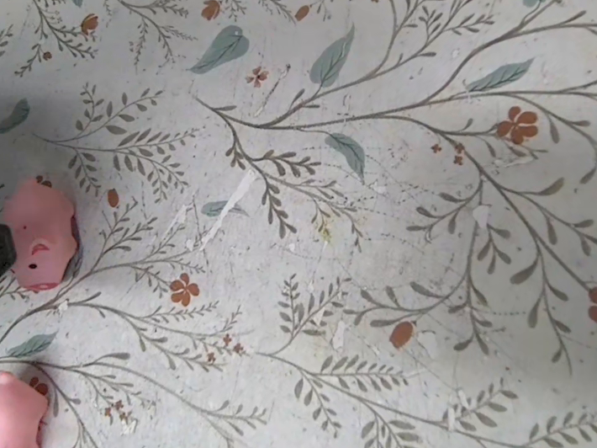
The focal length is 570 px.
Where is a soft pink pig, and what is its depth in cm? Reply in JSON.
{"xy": [38, 214], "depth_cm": 27.8}
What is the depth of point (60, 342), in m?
0.272
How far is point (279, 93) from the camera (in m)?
0.275
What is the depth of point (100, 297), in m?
0.273
